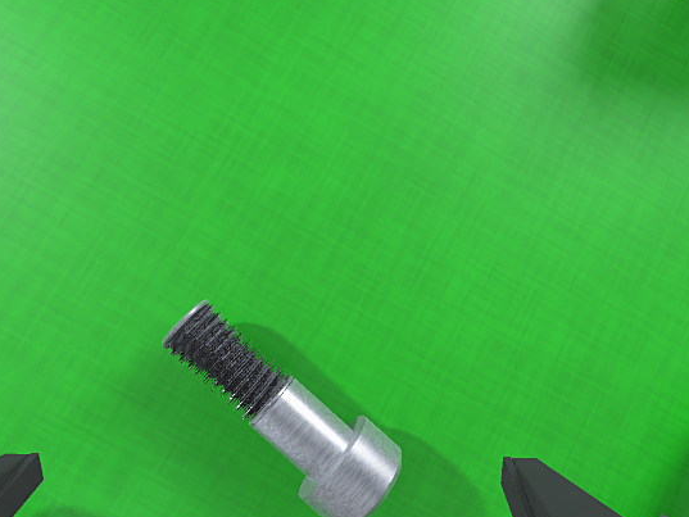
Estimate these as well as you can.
What's the extra depth of point (542, 266) beyond the bolt at (293, 421)? Answer: 1.4in
From the camera, how far is point (271, 382)? Answer: 6.5in
Range to point (626, 189)? Answer: 7.9in
